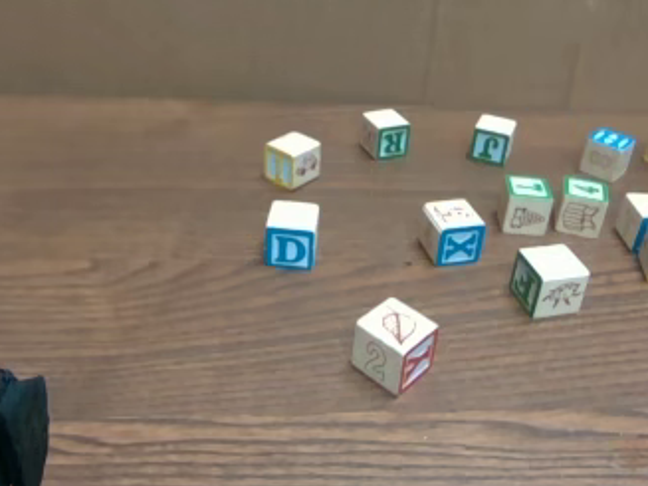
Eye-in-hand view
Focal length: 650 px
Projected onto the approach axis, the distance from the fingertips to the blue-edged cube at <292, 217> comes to 27.4 cm.
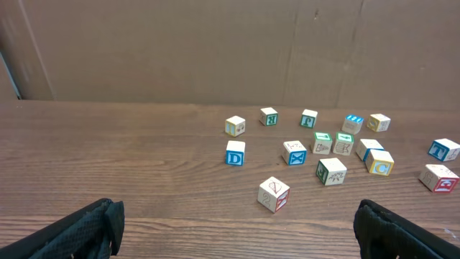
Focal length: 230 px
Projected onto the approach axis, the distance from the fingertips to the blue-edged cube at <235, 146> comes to 27.5 cm.
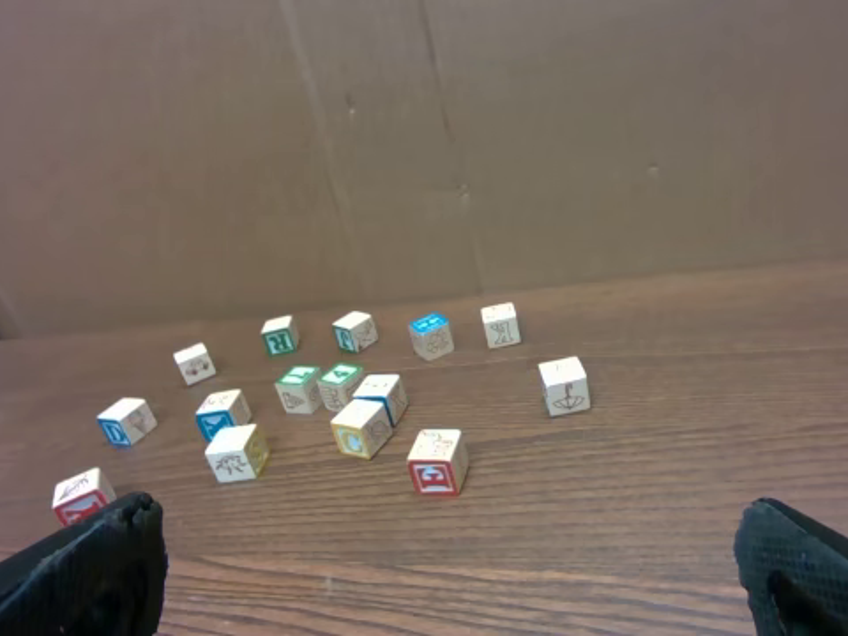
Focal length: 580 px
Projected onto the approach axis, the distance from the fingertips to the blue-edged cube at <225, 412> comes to 32.4 cm.
